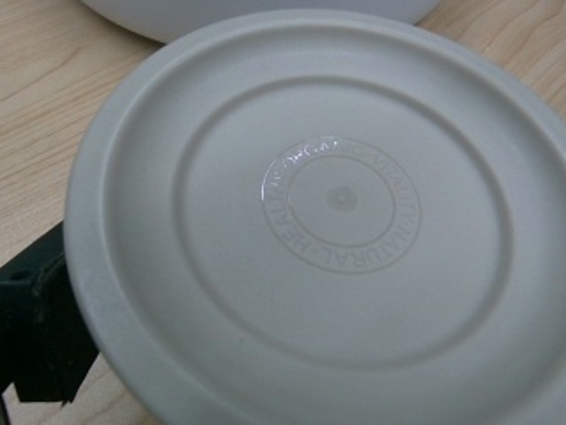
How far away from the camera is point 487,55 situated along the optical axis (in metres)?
0.214

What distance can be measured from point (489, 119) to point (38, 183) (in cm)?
15.4

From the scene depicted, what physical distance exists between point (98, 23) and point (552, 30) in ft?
0.862

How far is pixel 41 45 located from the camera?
0.186 metres

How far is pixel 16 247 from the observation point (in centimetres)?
13.3

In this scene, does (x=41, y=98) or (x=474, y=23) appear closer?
(x=41, y=98)

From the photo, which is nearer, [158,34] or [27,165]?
[27,165]

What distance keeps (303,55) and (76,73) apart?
0.140 metres

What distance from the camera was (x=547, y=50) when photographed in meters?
0.222

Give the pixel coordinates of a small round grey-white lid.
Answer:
[347, 220]

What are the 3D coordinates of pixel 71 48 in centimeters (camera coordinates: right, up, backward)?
(-10.5, 8.1, -18.7)

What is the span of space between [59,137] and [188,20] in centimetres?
7.3

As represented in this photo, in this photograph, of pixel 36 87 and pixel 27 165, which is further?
pixel 36 87

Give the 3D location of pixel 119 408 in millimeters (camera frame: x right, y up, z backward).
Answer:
(-48, -58, -111)

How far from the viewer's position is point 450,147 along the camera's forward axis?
3.28 inches

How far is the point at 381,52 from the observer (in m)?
0.087

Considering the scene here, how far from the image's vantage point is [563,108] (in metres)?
0.197

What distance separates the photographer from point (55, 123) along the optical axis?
0.534 feet
